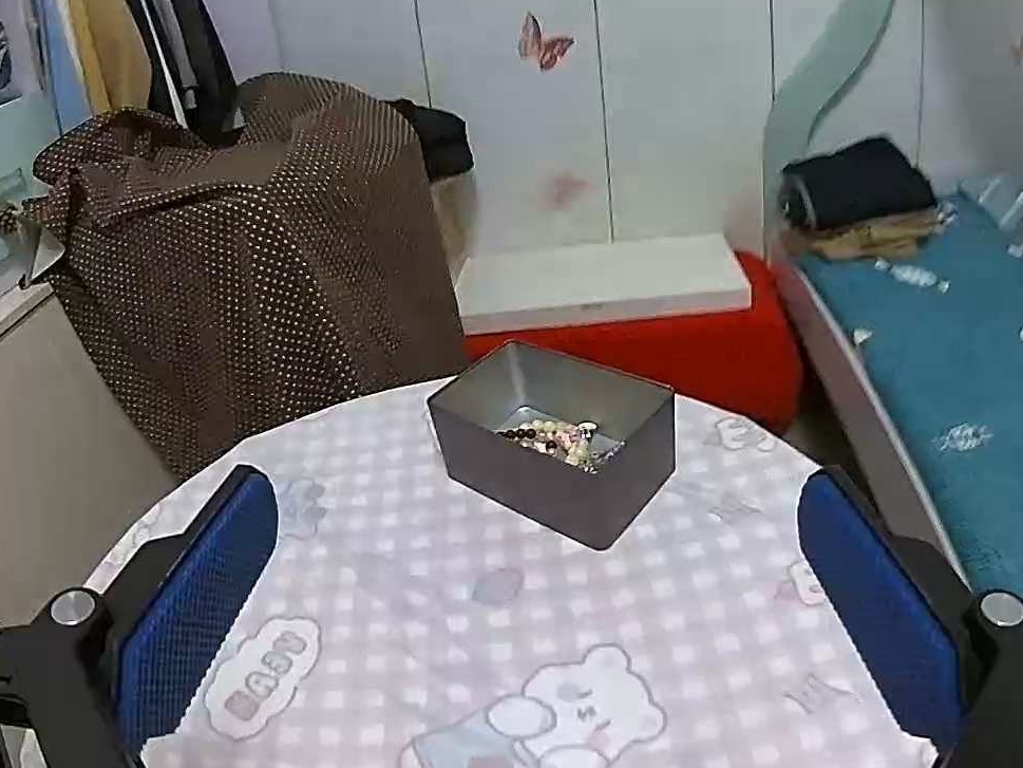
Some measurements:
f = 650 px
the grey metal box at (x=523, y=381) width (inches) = 5
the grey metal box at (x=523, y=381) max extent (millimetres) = 165
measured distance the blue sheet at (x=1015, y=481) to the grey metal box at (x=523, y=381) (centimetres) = 68
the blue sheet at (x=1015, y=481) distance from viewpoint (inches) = 26
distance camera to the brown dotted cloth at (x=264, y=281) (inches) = 31
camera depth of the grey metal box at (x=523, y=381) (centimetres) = 51
